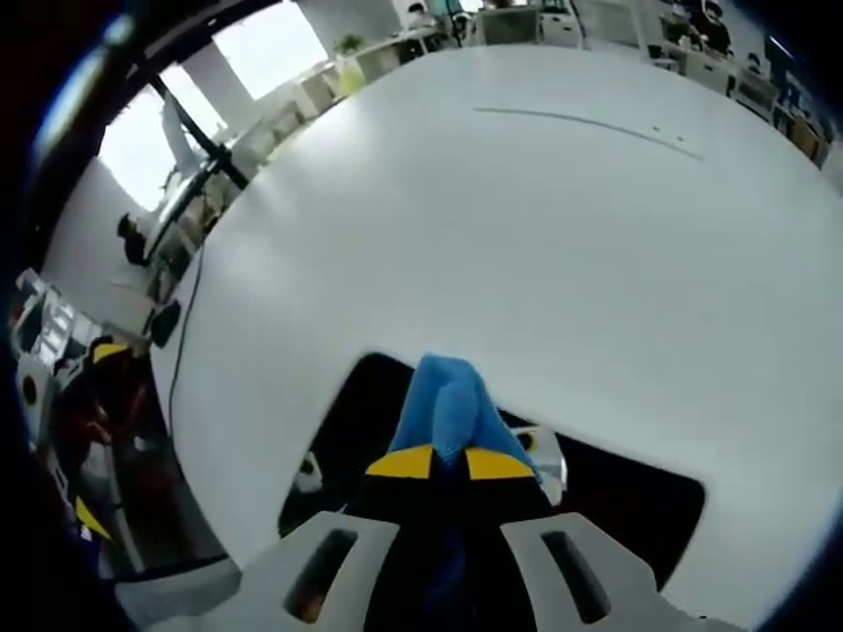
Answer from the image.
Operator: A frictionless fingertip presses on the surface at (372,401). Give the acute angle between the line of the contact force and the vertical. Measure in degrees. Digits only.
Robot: 0
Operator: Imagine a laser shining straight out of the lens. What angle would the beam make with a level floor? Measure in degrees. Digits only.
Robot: 57
